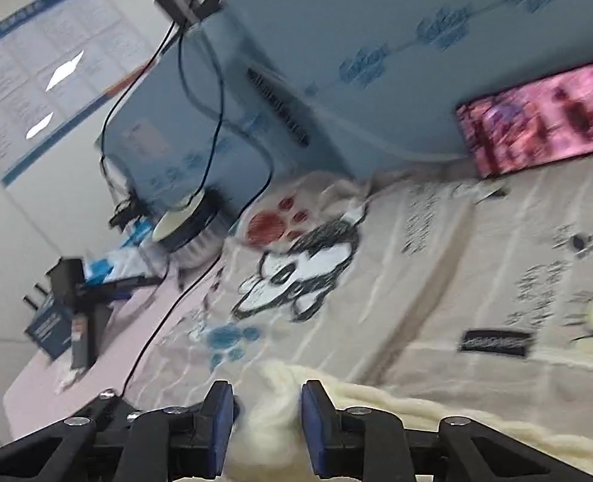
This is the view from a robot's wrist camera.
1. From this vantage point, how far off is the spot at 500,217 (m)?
approx. 0.322 metres
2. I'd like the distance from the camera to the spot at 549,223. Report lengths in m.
approx. 0.282 metres
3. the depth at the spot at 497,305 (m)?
approx. 0.261 metres
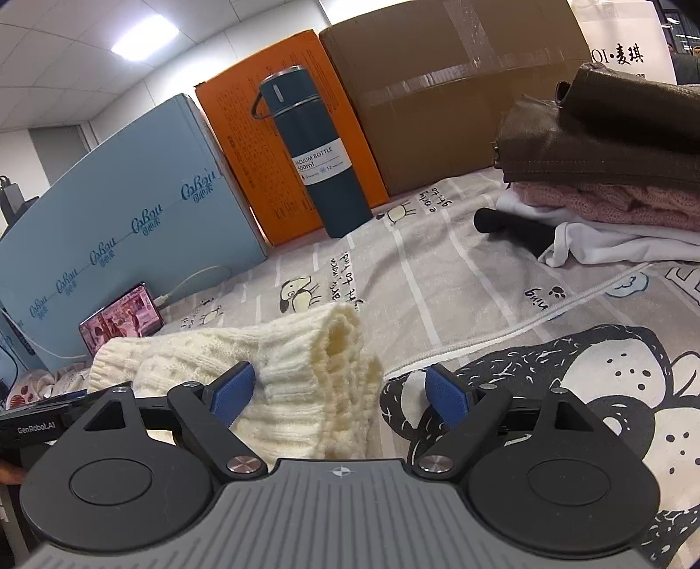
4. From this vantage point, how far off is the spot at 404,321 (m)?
approx. 0.209 metres
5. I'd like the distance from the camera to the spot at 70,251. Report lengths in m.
approx. 0.365 metres
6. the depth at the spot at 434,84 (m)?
approx. 0.377 metres
